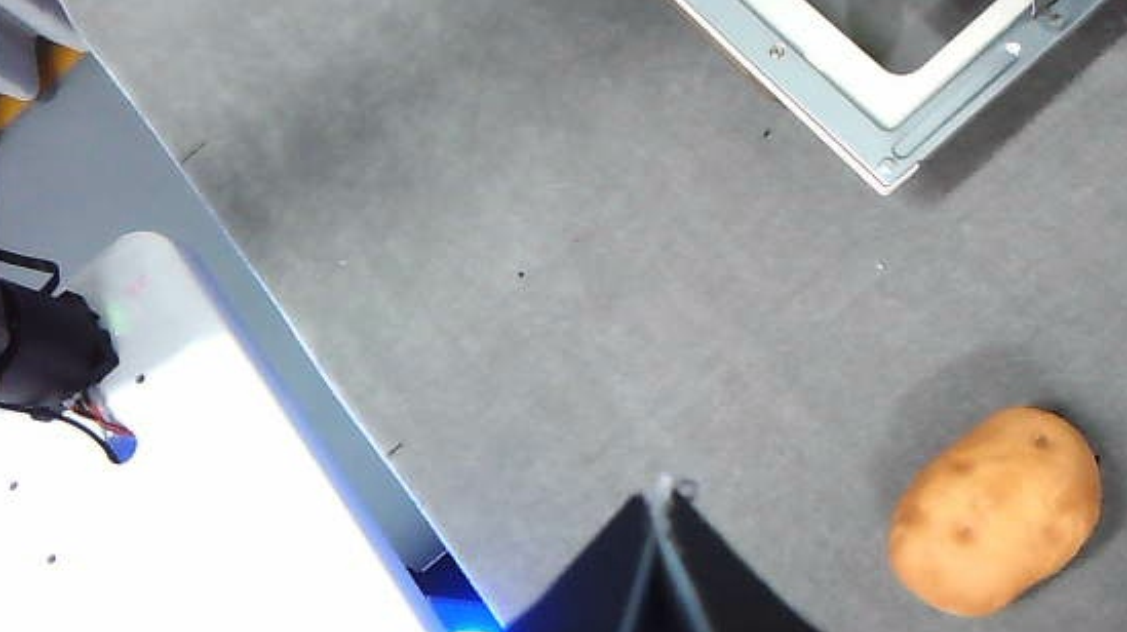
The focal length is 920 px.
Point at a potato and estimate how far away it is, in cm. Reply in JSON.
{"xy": [1002, 509], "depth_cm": 34.9}
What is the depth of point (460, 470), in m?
0.456
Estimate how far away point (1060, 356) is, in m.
0.410
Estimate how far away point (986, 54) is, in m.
0.408
